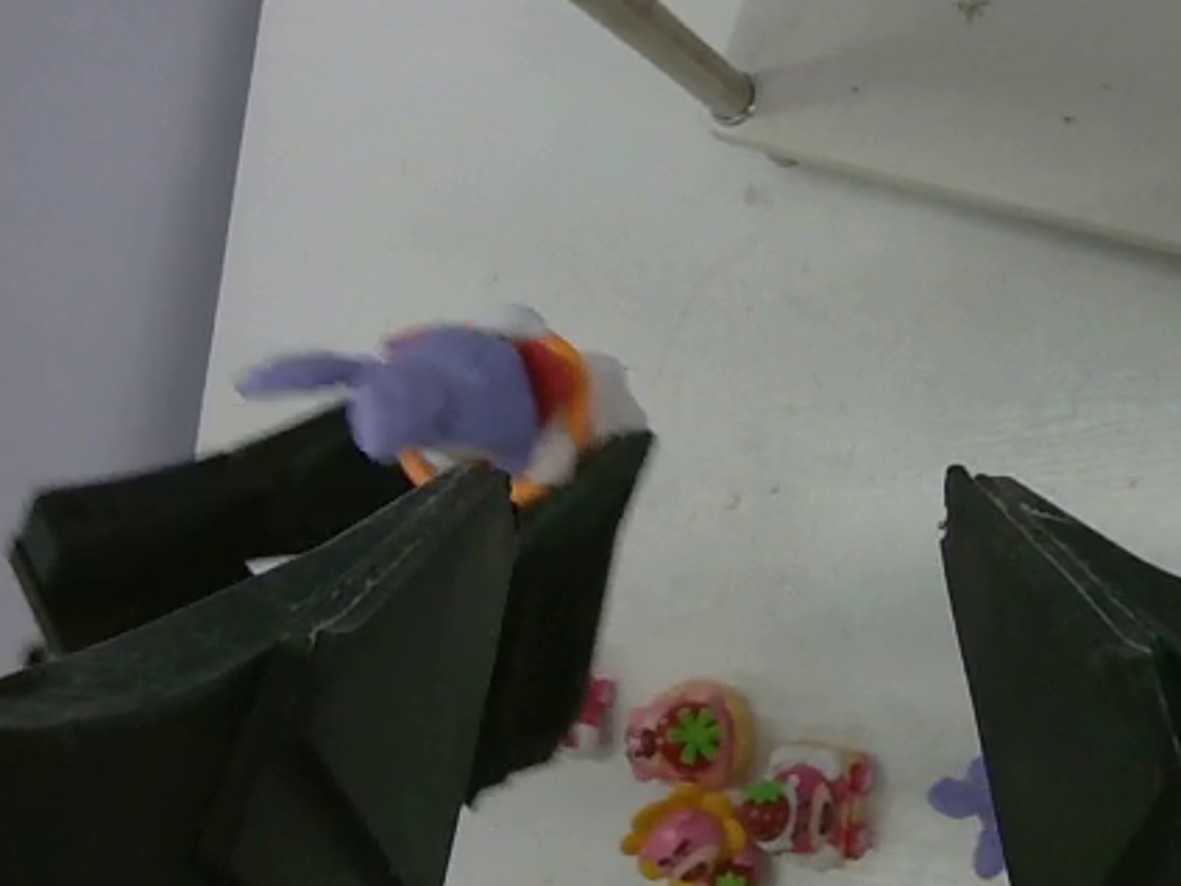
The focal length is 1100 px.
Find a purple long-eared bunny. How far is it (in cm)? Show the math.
Pixel: (447, 391)
Edges: (383, 461), (395, 339)
Span in pixels = √((395 - 383)² + (461 - 339)²) = 123 px
True span ≈ 2.6 cm
Depth = focal length · true span / span in pixels = 1100 · 2.6 / 123 = 23.3 cm
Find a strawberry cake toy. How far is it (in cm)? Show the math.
Pixel: (694, 734)
Edges: (625, 734), (753, 734)
Span in pixels = 753 - 625 = 128 px
True span ≈ 6.4 cm
Depth = focal length · true span / span in pixels = 1100 · 6.4 / 128 = 55.0 cm
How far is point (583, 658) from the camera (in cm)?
26.6
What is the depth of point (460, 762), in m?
0.12
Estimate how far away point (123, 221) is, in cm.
82.3
